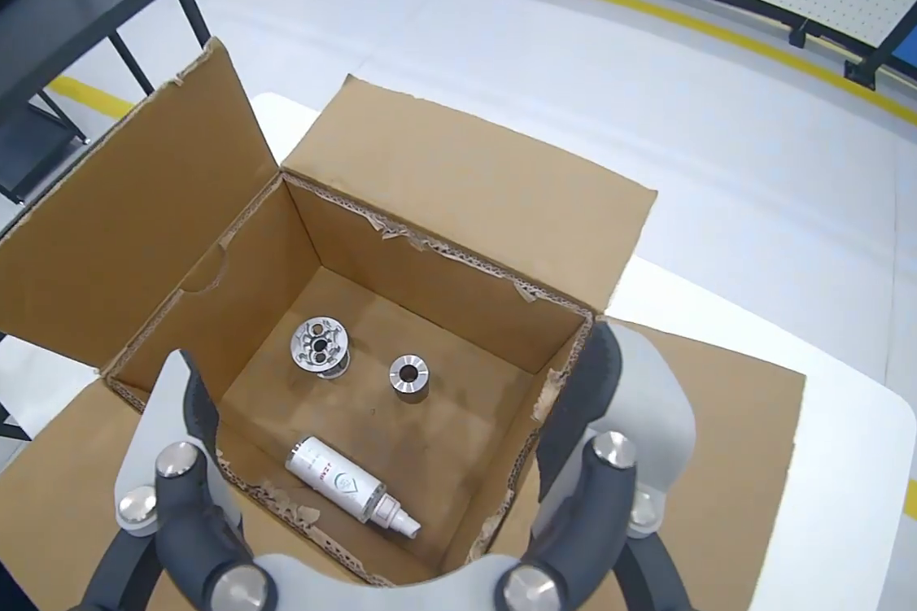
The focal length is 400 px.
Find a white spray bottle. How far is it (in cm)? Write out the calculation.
Pixel: (347, 487)
Endpoints: (294, 448), (416, 534)
Size in pixels = sqrt((416 - 294)^2 + (534 - 448)^2) = 149 px
Actual size ≈ 13.4 cm
Distance from the camera = focal length * actual size / size in pixels = 400 * 13.4 / 149 = 36.0 cm
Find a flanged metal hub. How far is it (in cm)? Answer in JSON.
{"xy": [318, 346], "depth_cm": 39.7}
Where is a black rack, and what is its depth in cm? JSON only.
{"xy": [58, 3], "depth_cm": 56.5}
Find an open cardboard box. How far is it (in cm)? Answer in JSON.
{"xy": [448, 296], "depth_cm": 38.1}
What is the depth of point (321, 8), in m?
1.68
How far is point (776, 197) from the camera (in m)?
1.23
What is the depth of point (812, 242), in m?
1.16
